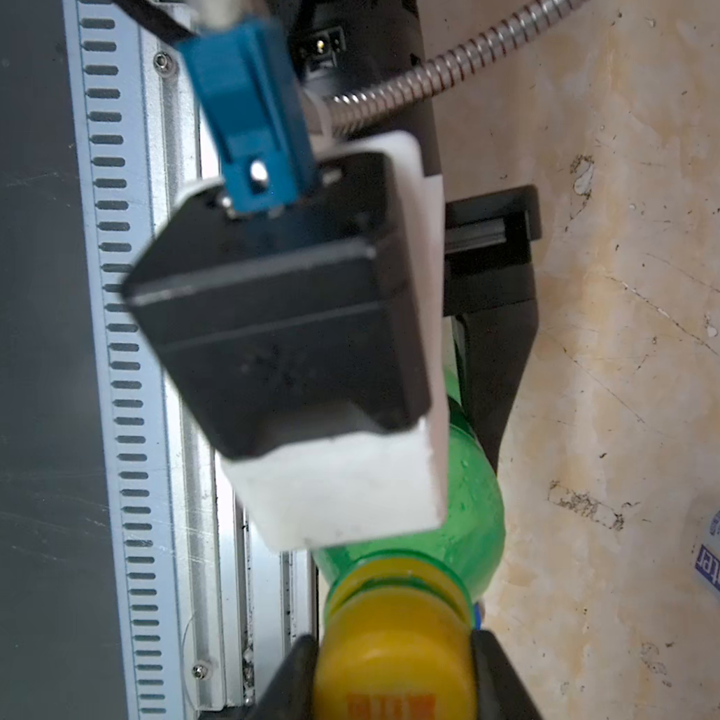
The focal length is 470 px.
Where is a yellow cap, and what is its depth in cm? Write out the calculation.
Pixel: (393, 663)
Opposite edges: (316, 670), (471, 662)
Size in pixels = √((471 − 316)² + (670 − 662)²) = 155 px
True size ≈ 2.7 cm
Depth = focal length × true size ÷ size in pixels = 470 × 2.7 ÷ 155 = 8.2 cm
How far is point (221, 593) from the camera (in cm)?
32.5
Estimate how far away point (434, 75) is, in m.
0.117
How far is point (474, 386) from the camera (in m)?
0.139
